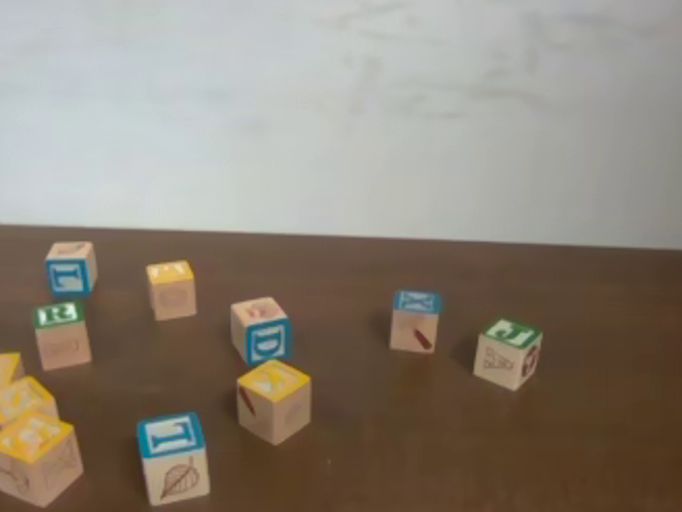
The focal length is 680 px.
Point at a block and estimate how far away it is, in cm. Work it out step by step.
Pixel: (273, 390)
Edges: (274, 361), (274, 444)
Size in the image = 444 − 361 = 83 px
Actual size ≈ 4.6 cm
Depth = focal length × actual size / size in the image = 680 × 4.6 / 83 = 37.7 cm
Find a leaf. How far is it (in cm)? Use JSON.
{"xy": [181, 475], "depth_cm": 32.9}
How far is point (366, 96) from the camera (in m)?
0.564
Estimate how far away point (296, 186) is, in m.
0.609
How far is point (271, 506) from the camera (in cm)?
33.4
